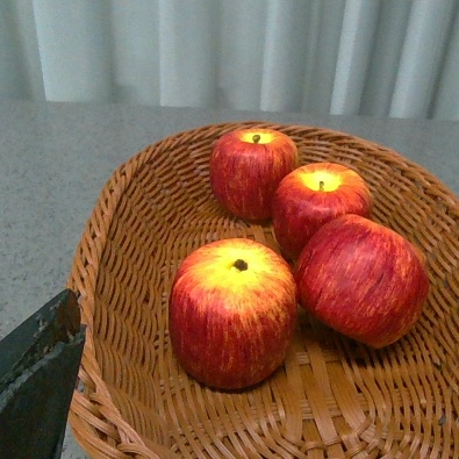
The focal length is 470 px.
Query: how far between the wicker basket @ [346, 404] and the apple @ [232, 294]
Give it in inches.
Result: The distance is about 3.3 inches.
Query: Can you estimate how wide the apple @ [232, 294] actually is in inches?
Result: Close to 2.5 inches.
